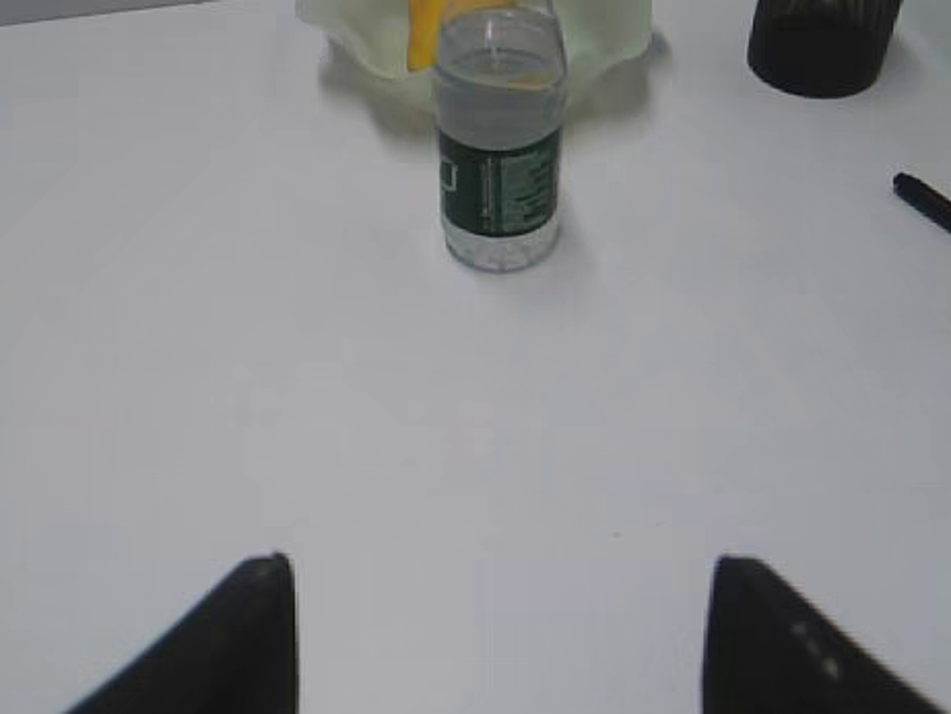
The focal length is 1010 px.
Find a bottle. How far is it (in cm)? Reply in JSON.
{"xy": [500, 75], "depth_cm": 42.4}
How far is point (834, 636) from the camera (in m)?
0.097
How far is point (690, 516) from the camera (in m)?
0.408
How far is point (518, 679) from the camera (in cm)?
36.5
